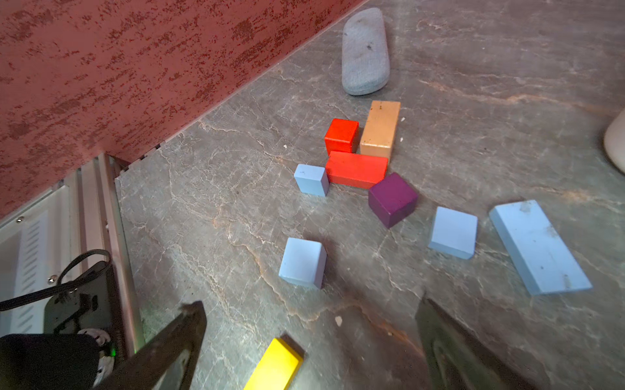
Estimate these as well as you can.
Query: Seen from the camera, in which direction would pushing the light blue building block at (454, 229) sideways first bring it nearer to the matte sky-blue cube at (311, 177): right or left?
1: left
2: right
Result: 1
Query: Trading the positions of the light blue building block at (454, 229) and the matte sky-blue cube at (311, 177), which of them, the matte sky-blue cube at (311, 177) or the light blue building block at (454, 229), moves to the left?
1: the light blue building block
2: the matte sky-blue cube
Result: 1
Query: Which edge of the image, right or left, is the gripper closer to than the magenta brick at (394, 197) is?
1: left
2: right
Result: 1
